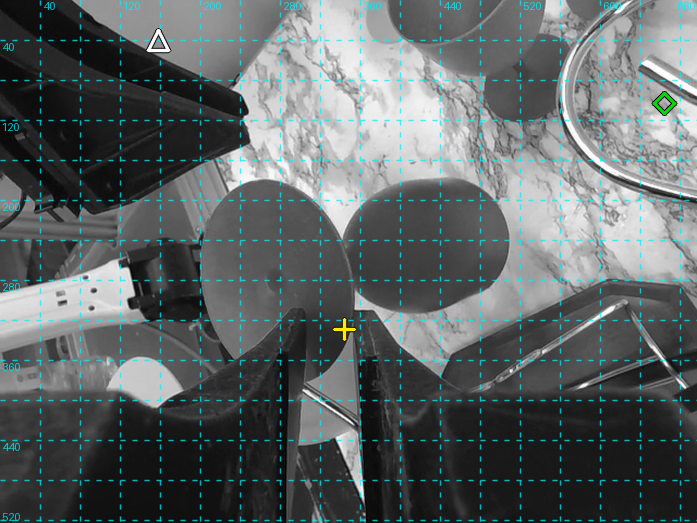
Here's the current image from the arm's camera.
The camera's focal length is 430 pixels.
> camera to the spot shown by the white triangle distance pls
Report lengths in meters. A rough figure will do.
0.54 meters
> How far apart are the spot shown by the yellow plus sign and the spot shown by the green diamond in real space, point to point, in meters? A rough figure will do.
0.32 meters
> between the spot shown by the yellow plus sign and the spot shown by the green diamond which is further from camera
the spot shown by the green diamond
